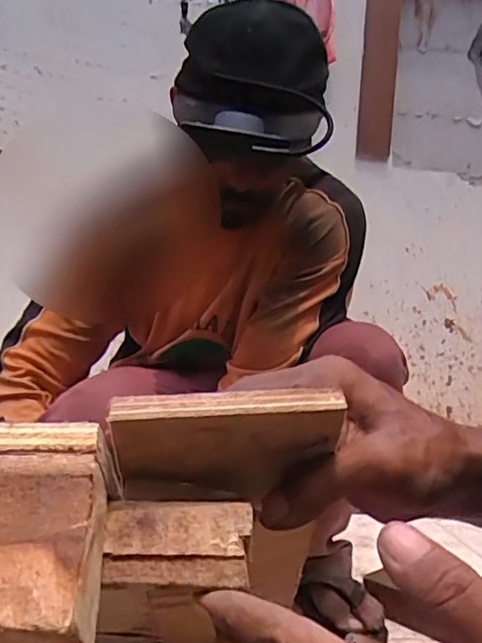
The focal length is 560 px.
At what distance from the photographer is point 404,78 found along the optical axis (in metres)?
1.717

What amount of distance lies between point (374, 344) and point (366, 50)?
1.290 m

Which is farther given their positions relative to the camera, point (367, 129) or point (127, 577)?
point (367, 129)

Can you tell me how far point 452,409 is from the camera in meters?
1.647

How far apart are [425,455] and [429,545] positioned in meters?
0.057

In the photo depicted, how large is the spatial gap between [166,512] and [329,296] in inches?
20.31

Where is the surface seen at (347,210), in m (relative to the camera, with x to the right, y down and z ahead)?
(0.137, -0.142, 0.724)

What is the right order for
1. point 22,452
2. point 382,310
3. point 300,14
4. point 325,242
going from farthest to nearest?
point 382,310 → point 325,242 → point 300,14 → point 22,452

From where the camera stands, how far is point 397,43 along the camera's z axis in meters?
1.701

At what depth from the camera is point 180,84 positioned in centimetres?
61.1

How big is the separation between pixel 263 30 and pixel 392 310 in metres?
1.173

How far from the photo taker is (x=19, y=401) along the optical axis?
66.8 cm

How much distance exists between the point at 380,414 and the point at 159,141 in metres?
1.626

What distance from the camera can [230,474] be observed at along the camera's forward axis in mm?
254

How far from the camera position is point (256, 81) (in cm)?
55.6

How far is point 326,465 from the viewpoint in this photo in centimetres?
24.3

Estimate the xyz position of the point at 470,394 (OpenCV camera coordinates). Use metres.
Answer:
(0.679, 0.217, 1.664)

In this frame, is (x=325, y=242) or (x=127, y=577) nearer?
(x=127, y=577)

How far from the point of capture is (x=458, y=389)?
1.651 m

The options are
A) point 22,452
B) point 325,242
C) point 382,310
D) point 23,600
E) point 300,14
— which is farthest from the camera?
point 382,310

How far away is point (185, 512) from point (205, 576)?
2.6 centimetres

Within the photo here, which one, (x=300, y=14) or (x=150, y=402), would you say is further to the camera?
(x=300, y=14)

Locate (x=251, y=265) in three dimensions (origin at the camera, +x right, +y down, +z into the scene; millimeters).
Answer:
(14, -76, 759)
